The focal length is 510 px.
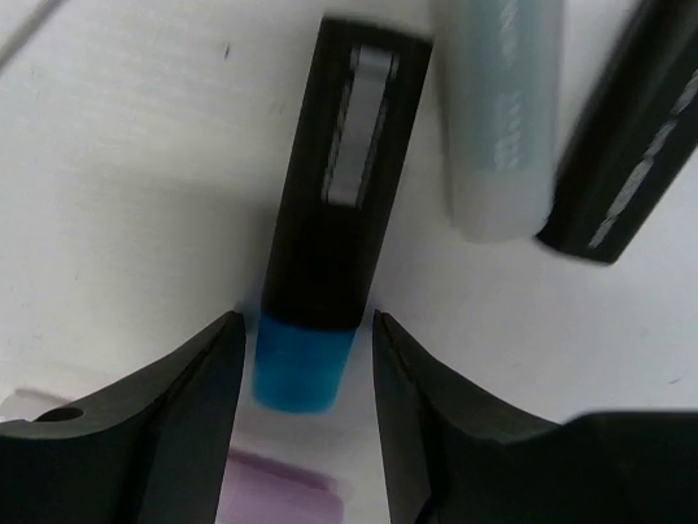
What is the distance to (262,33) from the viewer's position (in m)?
0.109

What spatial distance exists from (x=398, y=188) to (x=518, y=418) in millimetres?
70

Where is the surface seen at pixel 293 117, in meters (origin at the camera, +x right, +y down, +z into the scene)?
(-0.013, -0.034, 0.119)

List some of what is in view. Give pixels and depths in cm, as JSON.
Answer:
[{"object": "blue-capped marker", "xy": [324, 235], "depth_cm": 12.0}]

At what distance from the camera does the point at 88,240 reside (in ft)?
0.432

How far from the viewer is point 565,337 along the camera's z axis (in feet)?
0.523

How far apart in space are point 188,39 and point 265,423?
4.72 inches

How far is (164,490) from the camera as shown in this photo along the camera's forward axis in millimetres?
75

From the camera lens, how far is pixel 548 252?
0.143m

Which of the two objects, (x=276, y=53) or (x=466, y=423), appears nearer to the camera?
(x=466, y=423)

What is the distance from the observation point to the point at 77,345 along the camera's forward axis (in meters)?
0.149

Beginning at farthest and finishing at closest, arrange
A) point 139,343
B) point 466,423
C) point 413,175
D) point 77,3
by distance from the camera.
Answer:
point 139,343
point 413,175
point 77,3
point 466,423

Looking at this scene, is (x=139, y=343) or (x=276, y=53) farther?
(x=139, y=343)

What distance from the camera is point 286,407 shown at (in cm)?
14.4

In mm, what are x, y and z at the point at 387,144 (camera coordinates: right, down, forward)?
(8, -26, 111)

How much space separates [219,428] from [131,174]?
65 mm

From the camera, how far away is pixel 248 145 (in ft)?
0.400

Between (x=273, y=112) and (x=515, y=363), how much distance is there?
0.108 metres
